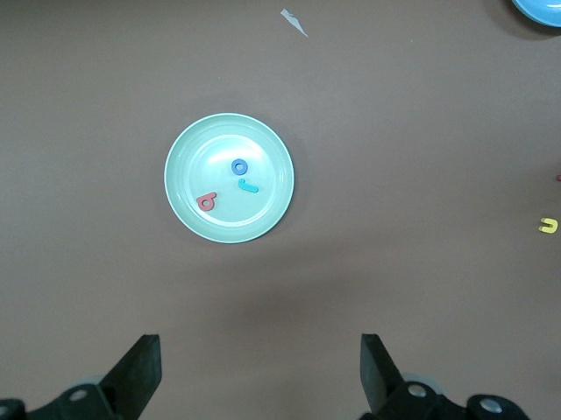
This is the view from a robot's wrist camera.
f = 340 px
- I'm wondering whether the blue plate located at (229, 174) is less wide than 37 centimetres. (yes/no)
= Yes
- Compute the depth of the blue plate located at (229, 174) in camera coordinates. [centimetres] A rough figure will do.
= 54
